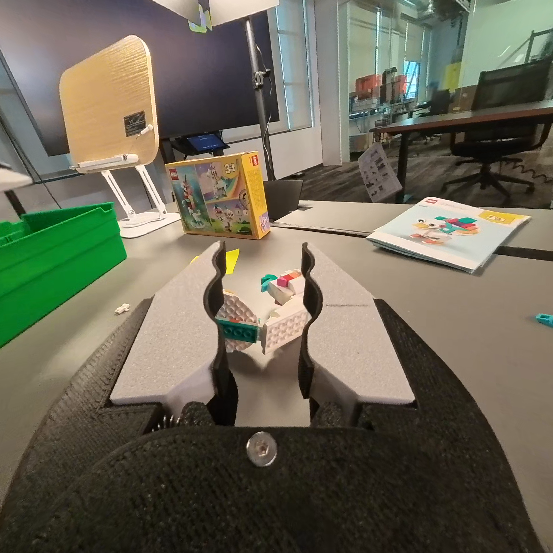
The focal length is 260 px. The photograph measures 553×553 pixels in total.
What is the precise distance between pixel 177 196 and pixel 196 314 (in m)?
0.487

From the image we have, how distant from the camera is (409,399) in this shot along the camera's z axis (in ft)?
0.213

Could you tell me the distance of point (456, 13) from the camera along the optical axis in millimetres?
4743

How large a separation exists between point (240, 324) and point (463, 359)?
0.165 meters

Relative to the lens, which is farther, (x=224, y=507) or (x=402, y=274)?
(x=402, y=274)

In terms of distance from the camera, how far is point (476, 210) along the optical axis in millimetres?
395

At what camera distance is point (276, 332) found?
0.207 m

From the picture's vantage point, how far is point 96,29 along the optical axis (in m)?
1.195

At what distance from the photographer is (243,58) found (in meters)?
1.810

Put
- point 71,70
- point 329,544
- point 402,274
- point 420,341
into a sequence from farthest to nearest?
point 71,70 > point 402,274 > point 420,341 > point 329,544

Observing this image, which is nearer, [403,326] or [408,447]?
[408,447]

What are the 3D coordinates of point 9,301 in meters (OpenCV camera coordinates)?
(-0.307, 0.028, 0.287)

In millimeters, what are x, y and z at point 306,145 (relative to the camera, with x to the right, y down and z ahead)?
(547, -2473, 4849)

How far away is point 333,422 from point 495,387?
6.96 inches

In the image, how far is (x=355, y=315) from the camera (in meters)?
0.088

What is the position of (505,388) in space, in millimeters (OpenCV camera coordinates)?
(144, 70, 175)

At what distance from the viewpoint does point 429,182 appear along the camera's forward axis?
310.7 cm

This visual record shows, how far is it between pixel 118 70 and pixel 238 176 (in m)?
0.399

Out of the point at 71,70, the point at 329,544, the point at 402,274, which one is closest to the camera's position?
the point at 329,544

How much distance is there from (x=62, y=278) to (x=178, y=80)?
5.572ft

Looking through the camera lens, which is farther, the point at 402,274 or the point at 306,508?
the point at 402,274

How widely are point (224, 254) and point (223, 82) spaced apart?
2.119 metres

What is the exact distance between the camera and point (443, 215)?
389 millimetres
